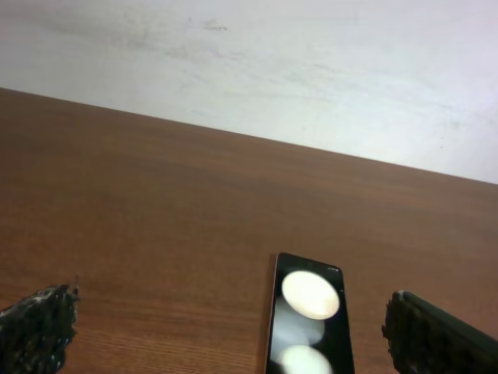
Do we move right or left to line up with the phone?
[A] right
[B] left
A
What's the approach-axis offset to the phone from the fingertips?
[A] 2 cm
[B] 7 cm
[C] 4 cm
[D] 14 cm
D
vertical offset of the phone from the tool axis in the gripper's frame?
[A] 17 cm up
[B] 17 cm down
B
